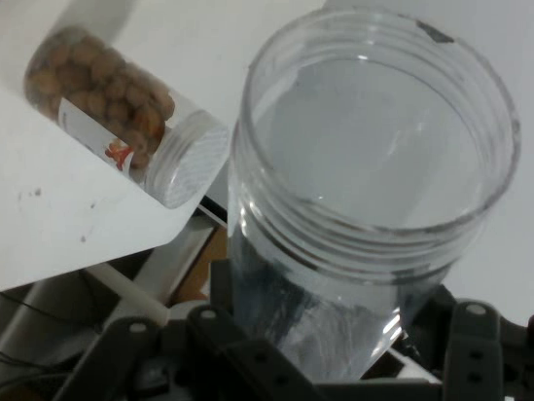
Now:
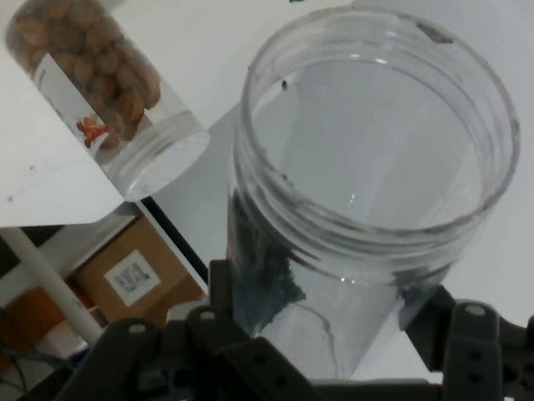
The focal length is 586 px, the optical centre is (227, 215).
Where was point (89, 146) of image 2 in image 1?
[121, 169]
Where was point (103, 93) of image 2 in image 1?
[120, 118]
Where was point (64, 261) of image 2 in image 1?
[160, 286]
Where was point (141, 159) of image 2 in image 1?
[168, 166]
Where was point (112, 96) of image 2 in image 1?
[128, 118]
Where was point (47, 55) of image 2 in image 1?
[63, 100]
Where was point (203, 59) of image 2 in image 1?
[219, 59]
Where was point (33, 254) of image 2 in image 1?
[129, 286]
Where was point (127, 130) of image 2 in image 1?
[151, 145]
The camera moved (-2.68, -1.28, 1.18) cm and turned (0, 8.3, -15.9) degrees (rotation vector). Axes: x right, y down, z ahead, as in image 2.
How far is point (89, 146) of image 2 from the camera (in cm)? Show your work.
Match in image 1: (121, 169)
Lens distortion: small
Without the rotation = (121, 169) rotated by (0, -8.3, 15.9) degrees = (49, 127)
Parallax in x = 49 - 89 = -40 px
Pixels from centre = 49 - 227 = -178 px
Depth = (focal length * move right - pixels from centre * move ahead) / parallax = (586 * (-2.68) - (-178) * 1.18) / (-40) = (-1570.48 - (-210.04)) / (-40) = -1360.44 / (-40) = 34.0 cm
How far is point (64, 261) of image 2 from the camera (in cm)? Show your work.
Match in image 1: (160, 286)
Lens distortion: small
Without the rotation = (160, 286) rotated by (0, -8.3, 15.9) degrees = (55, 254)
Parallax in x = 55 - 64 = -9 px, too small to triangulate
Depth by eye ≈ 128.1 cm
